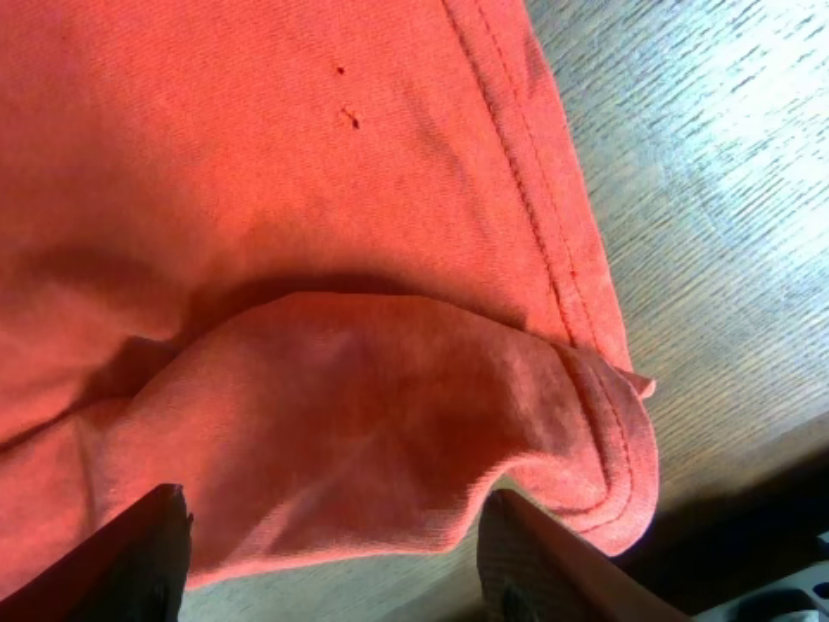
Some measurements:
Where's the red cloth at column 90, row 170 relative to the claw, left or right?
I'm going with left.

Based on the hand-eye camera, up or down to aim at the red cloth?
Go up to aim at the red cloth.

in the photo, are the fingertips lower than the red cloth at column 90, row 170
Yes.

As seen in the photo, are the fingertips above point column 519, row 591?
Yes.

